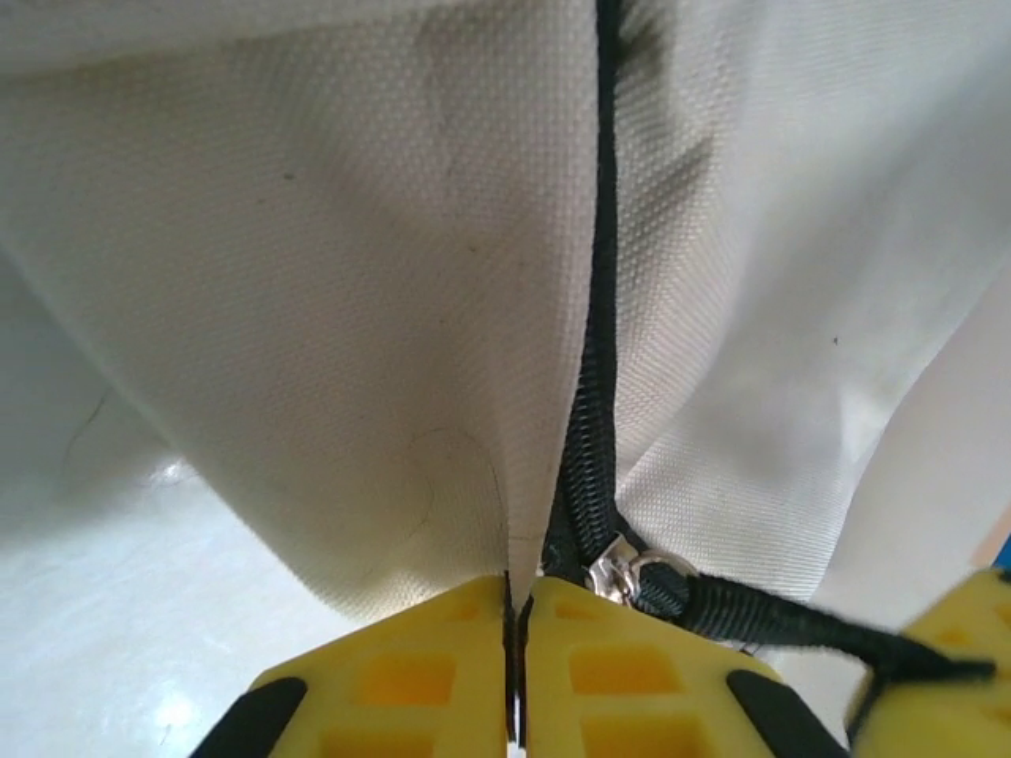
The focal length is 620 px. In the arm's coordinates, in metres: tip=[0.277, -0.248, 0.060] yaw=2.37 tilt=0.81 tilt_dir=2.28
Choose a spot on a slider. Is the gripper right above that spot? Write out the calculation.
Slider: at (620, 572)
Where the gripper would land: (440, 545)
Error right in the image ~ 0.019 m
Error up in the image ~ -0.004 m
Image right, in the arm's axes = (cos(yaw), sin(yaw)) = (cos(2.37), sin(2.37)) = (-0.717, 0.697)
Image up, in the arm's axes = (-sin(yaw), cos(yaw)) = (-0.697, -0.717)
Move = error right * image right + error up * image up = 0.019 * (-0.717, 0.697) + (-0.004) * (-0.697, -0.717) = (-0.011, 0.016) m
New position = tip + move = (0.277, -0.248) + (-0.011, 0.016) = (0.266, -0.232) m
Distance to move = sqrt((-0.011)**2 + 0.016**2) = 0.019 m
Lined up (within 0.02 m)? 0.019 < 0.02, so yes
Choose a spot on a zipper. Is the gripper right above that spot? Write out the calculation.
Zipper: at (601, 316)
Where the gripper would land: (440, 545)
Error right in the image ~ 0.019 m
Error up in the image ~ 0.041 m
Image right, in the arm's axes = (cos(yaw), sin(yaw)) = (cos(2.37), sin(2.37)) = (-0.717, 0.697)
Image up, in the arm's axes = (-sin(yaw), cos(yaw)) = (-0.697, -0.717)
Move = error right * image right + error up * image up = 0.019 * (-0.717, 0.697) + 0.041 * (-0.697, -0.717) = (-0.042, -0.016) m
New position = tip + move = (0.277, -0.248) + (-0.042, -0.016) = (0.235, -0.264) m
Distance to move = sqrt((-0.042)**2 + (-0.016)**2) = 0.045 m
Lined up (within 0.02 m)? 0.045 >= 0.02, so no
